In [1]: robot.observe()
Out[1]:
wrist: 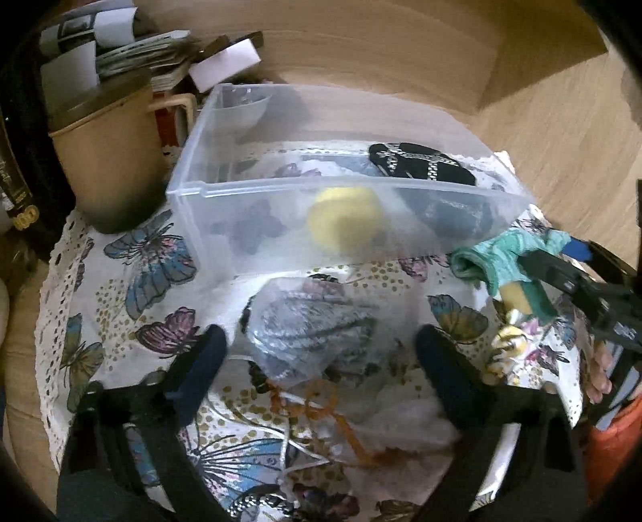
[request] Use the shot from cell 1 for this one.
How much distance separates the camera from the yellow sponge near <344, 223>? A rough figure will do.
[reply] Approximately 12 cm
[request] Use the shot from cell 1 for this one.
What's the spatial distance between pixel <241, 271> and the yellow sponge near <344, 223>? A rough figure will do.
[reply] Approximately 7 cm
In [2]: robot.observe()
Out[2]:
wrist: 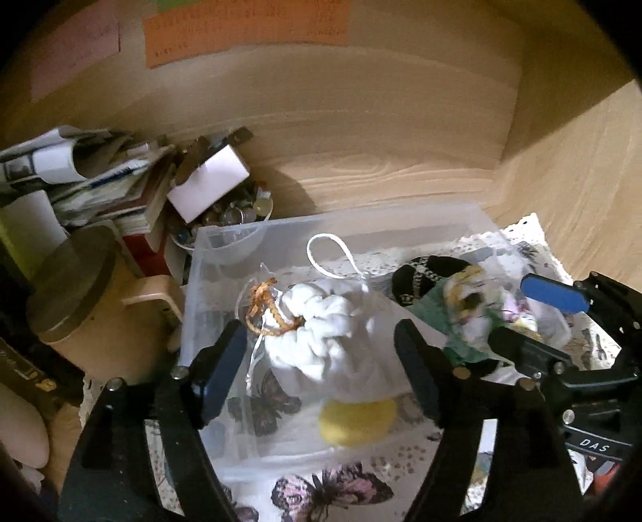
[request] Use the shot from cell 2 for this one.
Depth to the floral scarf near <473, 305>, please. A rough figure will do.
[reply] Approximately 12 cm
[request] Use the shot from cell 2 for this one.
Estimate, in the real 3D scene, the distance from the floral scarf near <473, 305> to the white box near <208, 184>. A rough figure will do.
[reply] Approximately 21 cm
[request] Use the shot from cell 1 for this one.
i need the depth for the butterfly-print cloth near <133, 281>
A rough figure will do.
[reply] Approximately 13 cm
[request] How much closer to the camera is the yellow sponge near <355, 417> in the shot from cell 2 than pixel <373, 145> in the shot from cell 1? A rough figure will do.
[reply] 11 cm
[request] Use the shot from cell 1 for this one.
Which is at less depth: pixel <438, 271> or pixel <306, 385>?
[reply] Pixel <306, 385>
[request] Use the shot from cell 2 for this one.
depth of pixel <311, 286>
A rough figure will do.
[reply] Approximately 11 cm
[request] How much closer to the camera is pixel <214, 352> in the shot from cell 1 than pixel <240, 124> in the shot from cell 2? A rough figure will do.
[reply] 12 cm
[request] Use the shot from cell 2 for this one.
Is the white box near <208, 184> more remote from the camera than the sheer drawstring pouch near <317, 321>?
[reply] Yes
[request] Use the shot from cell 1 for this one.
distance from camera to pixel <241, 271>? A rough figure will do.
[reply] Approximately 14 cm
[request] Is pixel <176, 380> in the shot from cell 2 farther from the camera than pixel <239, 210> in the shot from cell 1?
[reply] No
